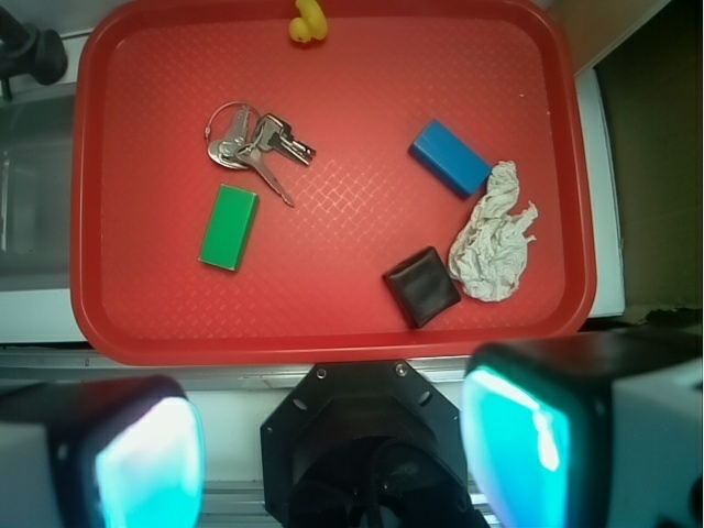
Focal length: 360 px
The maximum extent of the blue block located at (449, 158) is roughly 66 mm.
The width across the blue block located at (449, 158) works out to 36 mm.
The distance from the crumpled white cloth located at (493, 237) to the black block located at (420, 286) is 77 mm.
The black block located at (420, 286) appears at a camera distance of 288 mm.
